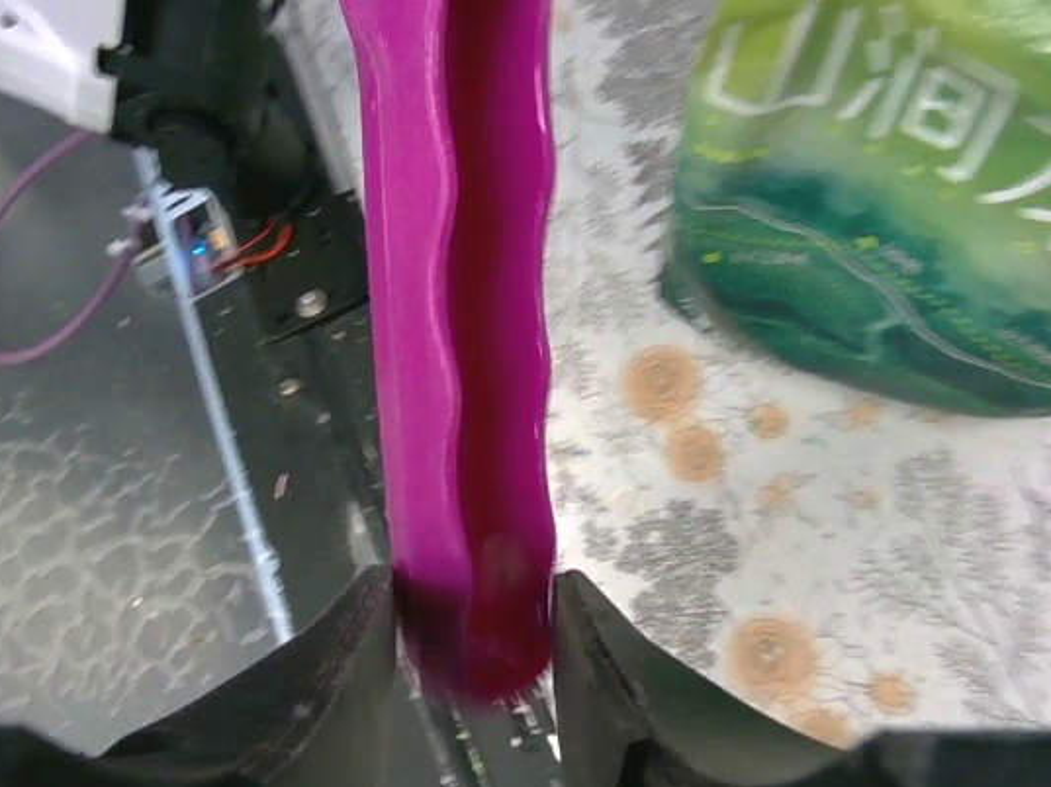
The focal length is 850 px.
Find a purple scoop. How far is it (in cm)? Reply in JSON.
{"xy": [451, 53], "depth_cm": 11.5}
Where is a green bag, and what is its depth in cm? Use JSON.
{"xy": [987, 181], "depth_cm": 24.4}
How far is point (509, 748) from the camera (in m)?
0.428
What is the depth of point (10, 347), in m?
0.554
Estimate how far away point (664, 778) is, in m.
0.073
